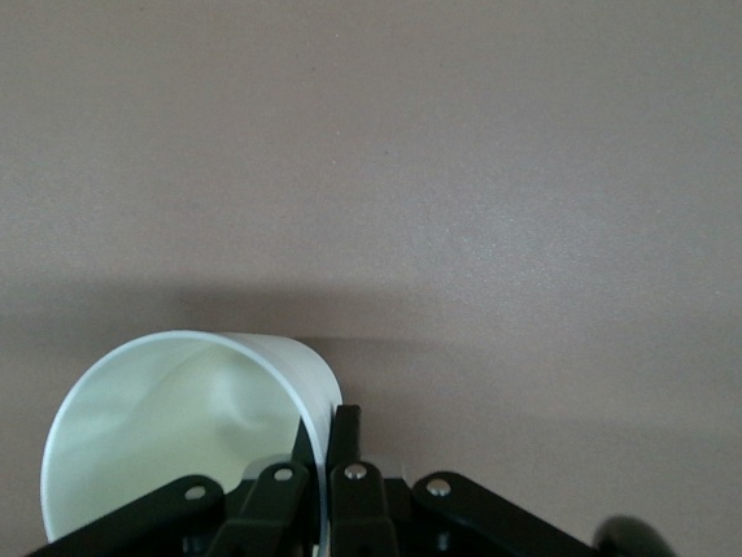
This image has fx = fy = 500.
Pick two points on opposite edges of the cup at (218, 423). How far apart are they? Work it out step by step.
Physical span ≈ 7.7 cm
Edges: (47, 442), (332, 411)
Span in the image = sqrt((332 - 47)^2 + (442 - 411)^2) = 287 px
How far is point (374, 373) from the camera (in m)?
0.208
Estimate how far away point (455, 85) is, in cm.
21.5
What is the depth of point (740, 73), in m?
0.213
